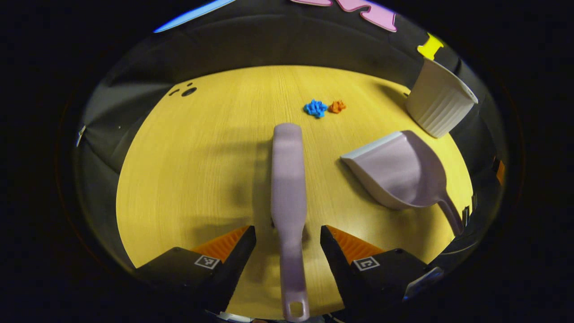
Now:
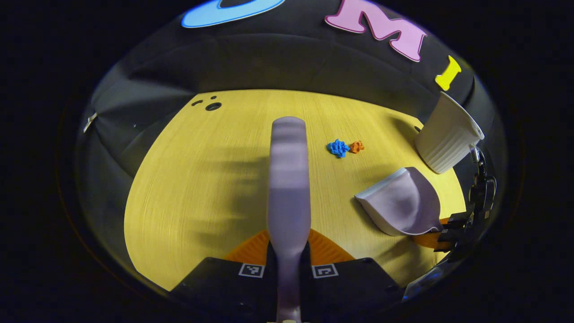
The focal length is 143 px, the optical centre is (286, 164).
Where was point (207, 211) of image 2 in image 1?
[184, 189]
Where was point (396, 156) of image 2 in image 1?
[387, 119]
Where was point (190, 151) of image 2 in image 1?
[169, 136]
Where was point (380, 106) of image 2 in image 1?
[363, 74]
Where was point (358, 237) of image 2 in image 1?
[348, 206]
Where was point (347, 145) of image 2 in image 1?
[325, 105]
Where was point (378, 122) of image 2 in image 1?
[363, 88]
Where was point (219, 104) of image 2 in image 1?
[195, 88]
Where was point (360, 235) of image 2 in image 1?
[350, 204]
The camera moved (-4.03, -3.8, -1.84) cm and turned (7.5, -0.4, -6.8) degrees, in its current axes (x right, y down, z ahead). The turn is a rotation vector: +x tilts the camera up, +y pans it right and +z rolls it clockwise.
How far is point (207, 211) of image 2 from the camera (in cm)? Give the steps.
In image 1: (184, 189)
Lens distortion: too large to triangulate
Depth by eye ≈ 19.8 cm
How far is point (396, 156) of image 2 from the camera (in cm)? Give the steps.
In image 1: (387, 119)
Lens distortion: too large to triangulate
Depth by eye ≈ 32.0 cm
